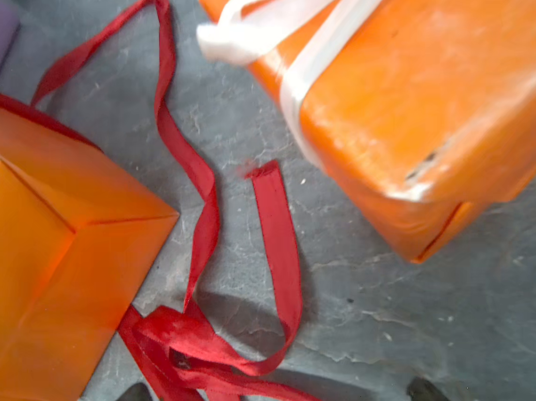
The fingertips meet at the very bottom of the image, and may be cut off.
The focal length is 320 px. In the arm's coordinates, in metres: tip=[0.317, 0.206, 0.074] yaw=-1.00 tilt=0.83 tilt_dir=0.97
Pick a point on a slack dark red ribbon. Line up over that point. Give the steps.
Slack dark red ribbon: at (202, 358)
Where the gripper would land: (336, 366)
Error right in the image: about -0.067 m
Error up in the image: about 0.001 m
Image right, in the arm's axes = (cos(yaw), sin(yaw)) = (cos(-1.00), sin(-1.00)) = (0.540, -0.841)
Image up, in the arm's axes = (-sin(yaw), cos(yaw)) = (0.841, 0.540)
Move = error right * image right + error up * image up = -0.067 * (0.540, -0.841) + 0.001 * (0.841, 0.540) = (-0.035, 0.057) m
Goal = tip + move = (0.317, 0.206) + (-0.035, 0.057) = (0.282, 0.263) m
Length of the move = sqrt((-0.035)^2 + 0.057^2) = 0.067 m
Lined up before the move (within 0.02 m)? 0.067 >= 0.02, so no
